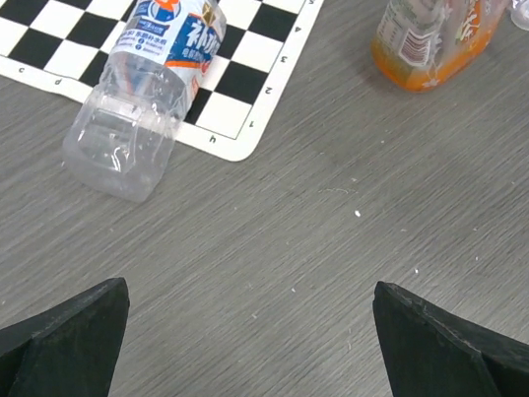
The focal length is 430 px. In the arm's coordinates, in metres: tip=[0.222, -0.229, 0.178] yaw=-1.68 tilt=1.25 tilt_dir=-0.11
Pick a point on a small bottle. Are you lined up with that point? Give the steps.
Small bottle: pixel (119, 140)
Spot straight below the gripper: (246, 348)
Offset right in the image ≈ -0.087 m
Offset up in the image ≈ 0.128 m
Image right, in the arm's axes = (cos(yaw), sin(yaw)) = (cos(-1.68), sin(-1.68)) = (-0.109, -0.994)
Image up, in the arm's axes = (-sin(yaw), cos(yaw)) = (0.994, -0.109)
Move = offset right * image right + offset up * image up = -0.087 * (-0.109, -0.994) + 0.128 * (0.994, -0.109) = (0.137, 0.073) m
Goal = tip + move = (0.222, -0.229) + (0.137, 0.073) = (0.359, -0.156) m
Distance to move = sqrt(0.137^2 + 0.073^2) = 0.155 m
Lined up (within 0.02 m)? 0.155 >= 0.02, so no
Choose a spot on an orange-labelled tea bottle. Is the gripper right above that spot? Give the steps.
Orange-labelled tea bottle: pixel (435, 33)
Spot straight below the gripper: (246, 348)
Offset right in the image ≈ 0.136 m
Offset up in the image ≈ 0.213 m
Image right, in the arm's axes = (cos(yaw), sin(yaw)) = (cos(-1.68), sin(-1.68)) = (-0.109, -0.994)
Image up, in the arm's axes = (-sin(yaw), cos(yaw)) = (0.994, -0.109)
Move = offset right * image right + offset up * image up = 0.136 * (-0.109, -0.994) + 0.213 * (0.994, -0.109) = (0.197, -0.158) m
Goal = tip + move = (0.222, -0.229) + (0.197, -0.158) = (0.419, -0.387) m
Distance to move = sqrt(0.197^2 + (-0.158)^2) = 0.253 m
Lined up (within 0.02 m)? 0.253 >= 0.02, so no
